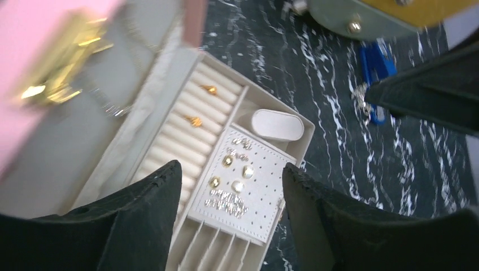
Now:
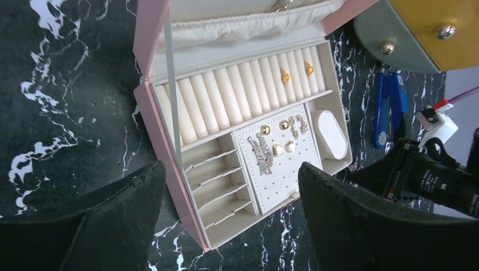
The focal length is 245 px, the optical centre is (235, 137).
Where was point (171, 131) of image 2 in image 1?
hidden
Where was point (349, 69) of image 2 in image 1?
[324, 57]
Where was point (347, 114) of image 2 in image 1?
[335, 102]
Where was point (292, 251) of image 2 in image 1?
hidden
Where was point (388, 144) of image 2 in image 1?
[392, 117]
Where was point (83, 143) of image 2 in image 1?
hidden
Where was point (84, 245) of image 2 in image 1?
on the gripper
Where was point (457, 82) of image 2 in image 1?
[458, 20]
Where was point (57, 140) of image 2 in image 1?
hidden
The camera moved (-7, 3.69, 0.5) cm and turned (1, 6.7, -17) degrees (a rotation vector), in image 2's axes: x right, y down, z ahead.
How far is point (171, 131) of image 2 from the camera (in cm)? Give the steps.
Match in image 1: hidden, so can't triangulate
Depth by eye: about 21.6 cm
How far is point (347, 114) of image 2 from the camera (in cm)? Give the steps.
Match in image 1: (335, 102)
Lens distortion: small
Corrected for the turn = (335, 102) rotated by (-1, -6.7, 17) degrees = (308, 133)
Shift in x = 308 - 347 = -39 px
Pixels from centre = 308 - 235 = 73 px
Depth = (focal length * move right - pixels from centre * move ahead) / shift = (245 * (-7) - 73 * 0.5) / (-39) = (-1715 - 36.5) / (-39) = -1751.5 / (-39) = 44.9 cm
